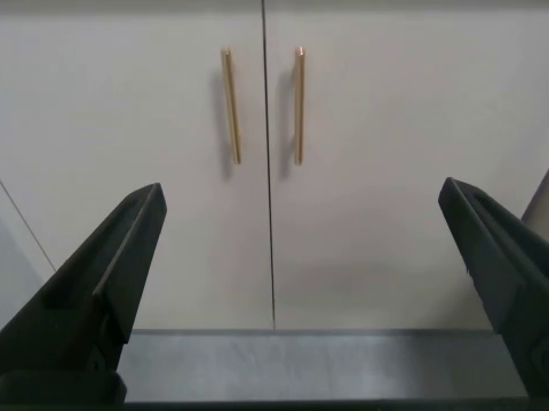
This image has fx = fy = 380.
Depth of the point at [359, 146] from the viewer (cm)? ~51.0 cm
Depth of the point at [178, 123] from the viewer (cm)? ~48.7 cm
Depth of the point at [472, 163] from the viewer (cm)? ~53.0 cm
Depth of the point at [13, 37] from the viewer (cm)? ~41.5 cm
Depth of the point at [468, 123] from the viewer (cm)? ~48.6 cm
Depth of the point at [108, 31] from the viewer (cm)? ~41.0 cm
